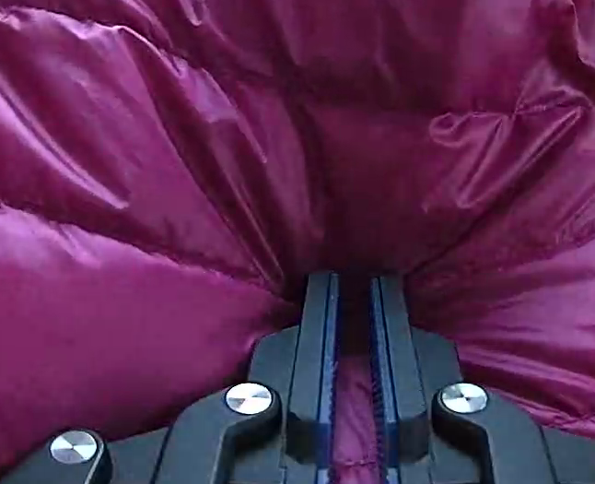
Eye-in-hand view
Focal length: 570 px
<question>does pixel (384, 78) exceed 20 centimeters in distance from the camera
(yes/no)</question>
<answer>no</answer>
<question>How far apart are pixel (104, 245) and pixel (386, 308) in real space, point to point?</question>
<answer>About 5.3 centimeters.</answer>
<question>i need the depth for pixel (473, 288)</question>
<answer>Around 11.9 centimeters.</answer>
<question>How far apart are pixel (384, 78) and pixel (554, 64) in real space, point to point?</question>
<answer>Around 4.9 centimeters, point to point.</answer>
